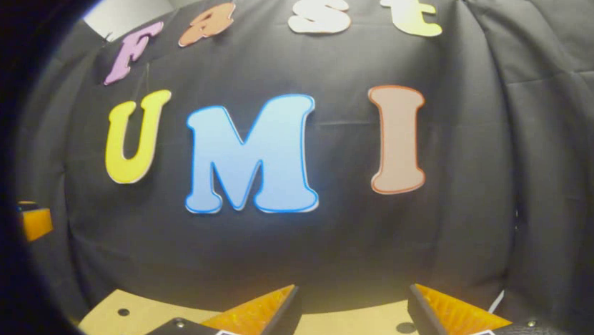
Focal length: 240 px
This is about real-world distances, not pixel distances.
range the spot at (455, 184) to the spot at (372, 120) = 12.7 in
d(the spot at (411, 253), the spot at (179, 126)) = 30.9 in
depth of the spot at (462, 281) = 19.1 in
